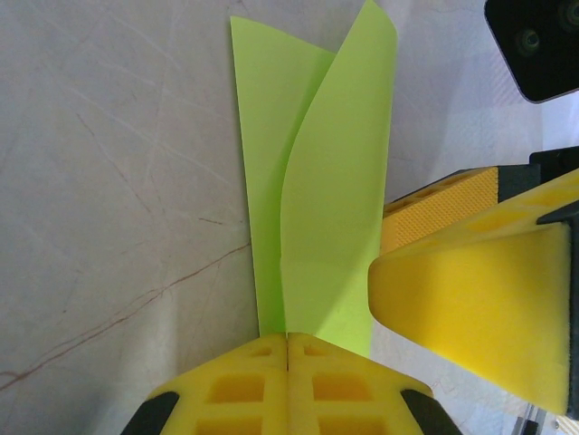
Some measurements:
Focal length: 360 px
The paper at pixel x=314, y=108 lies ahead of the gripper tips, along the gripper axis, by 43 millimetres.
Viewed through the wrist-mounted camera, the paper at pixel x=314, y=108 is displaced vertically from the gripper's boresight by 55 millimetres up.
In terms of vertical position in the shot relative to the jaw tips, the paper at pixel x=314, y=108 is further up.
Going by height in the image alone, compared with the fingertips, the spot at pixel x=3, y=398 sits lower.
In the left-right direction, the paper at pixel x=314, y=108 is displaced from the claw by 8 millimetres right.
